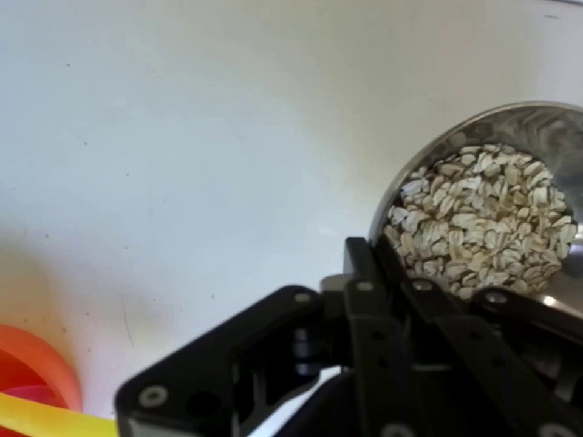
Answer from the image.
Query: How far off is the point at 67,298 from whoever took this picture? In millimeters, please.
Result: Around 238 mm
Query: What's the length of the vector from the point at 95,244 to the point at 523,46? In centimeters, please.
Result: Around 25.8 cm
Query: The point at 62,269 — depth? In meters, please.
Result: Around 0.236 m
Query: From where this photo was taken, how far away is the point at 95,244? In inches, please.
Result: Around 9.3 in
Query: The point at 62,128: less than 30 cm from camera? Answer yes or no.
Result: Yes
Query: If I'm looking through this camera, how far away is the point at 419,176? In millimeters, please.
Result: Around 196 mm
